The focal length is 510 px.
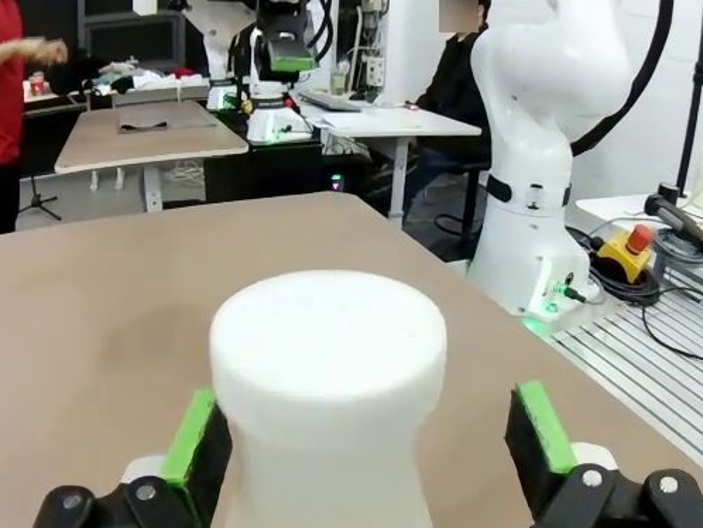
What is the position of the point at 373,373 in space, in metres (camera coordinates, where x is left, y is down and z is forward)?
(-0.004, 0.020, 0.090)

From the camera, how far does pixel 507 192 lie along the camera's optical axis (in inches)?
25.19

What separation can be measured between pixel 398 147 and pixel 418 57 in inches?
102.40

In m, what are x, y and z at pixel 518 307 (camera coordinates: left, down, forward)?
(-0.230, 0.060, 0.677)

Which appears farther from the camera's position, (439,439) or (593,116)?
(593,116)

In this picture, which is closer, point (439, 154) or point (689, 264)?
point (689, 264)

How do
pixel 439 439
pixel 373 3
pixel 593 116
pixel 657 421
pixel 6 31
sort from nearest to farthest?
1. pixel 439 439
2. pixel 657 421
3. pixel 593 116
4. pixel 6 31
5. pixel 373 3

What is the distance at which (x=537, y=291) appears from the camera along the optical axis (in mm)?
660

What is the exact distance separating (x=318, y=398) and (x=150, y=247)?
0.518 metres

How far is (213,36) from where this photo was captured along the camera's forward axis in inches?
15.46

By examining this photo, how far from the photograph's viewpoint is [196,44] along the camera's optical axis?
3.990 m

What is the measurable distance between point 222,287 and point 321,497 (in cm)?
39.5

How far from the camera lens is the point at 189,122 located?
185.0cm

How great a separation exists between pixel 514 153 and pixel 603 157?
2.345 meters

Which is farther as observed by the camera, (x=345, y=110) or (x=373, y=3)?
(x=373, y=3)

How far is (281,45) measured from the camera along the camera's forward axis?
28.5cm

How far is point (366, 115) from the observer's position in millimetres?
1968

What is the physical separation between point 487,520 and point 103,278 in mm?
418

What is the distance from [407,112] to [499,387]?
1.881m

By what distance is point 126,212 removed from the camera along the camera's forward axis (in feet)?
10.014

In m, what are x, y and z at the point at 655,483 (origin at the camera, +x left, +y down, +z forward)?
(-0.062, 0.046, 0.086)

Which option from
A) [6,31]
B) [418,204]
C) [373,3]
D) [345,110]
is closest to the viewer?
[6,31]

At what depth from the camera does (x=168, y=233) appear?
1.925 ft
